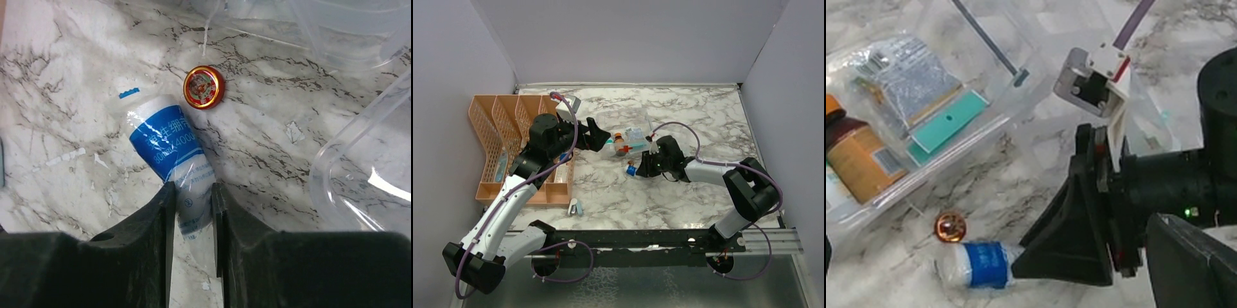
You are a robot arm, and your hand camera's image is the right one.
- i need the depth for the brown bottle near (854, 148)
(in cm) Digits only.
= 39.6
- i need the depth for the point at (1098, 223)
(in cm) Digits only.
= 37.4
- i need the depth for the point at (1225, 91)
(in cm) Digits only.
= 31.3
